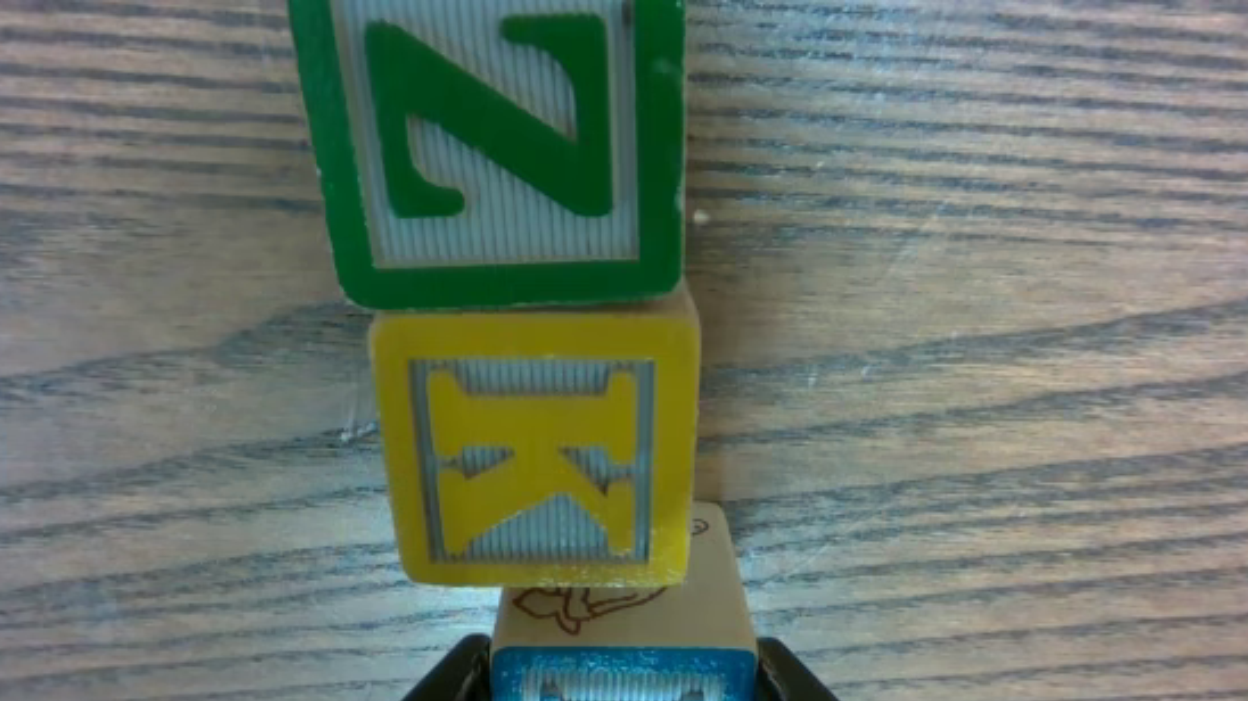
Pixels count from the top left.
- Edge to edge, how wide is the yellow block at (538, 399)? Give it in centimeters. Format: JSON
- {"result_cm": 3.0}
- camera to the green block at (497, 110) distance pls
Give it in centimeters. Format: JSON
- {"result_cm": 5.8}
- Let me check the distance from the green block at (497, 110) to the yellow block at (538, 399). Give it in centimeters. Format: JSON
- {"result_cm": 2.5}
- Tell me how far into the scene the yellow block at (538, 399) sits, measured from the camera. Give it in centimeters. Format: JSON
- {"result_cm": 6.9}
